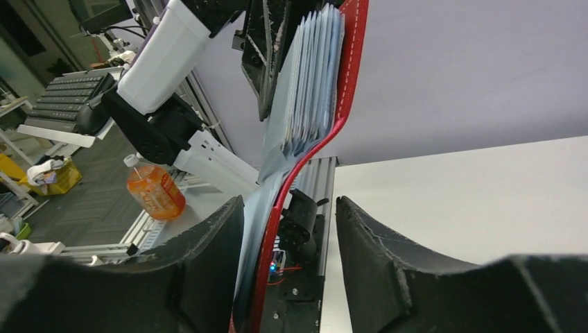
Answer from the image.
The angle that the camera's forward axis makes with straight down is 55°.
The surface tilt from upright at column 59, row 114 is 59°.
